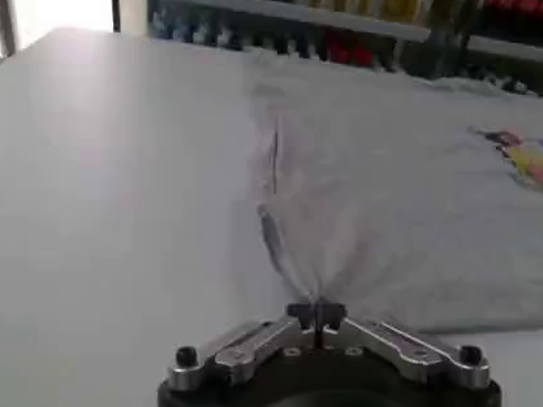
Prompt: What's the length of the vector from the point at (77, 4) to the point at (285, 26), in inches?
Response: Estimated: 37.8 in.

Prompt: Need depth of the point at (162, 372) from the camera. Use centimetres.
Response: It's about 20.5 cm away.

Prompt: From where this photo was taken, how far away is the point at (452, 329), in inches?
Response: Roughly 9.9 in.

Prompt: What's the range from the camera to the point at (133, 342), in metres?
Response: Approximately 0.216 m.

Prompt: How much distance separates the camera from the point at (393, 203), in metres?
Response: 0.351 m from the camera.

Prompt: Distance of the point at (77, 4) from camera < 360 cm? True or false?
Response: true

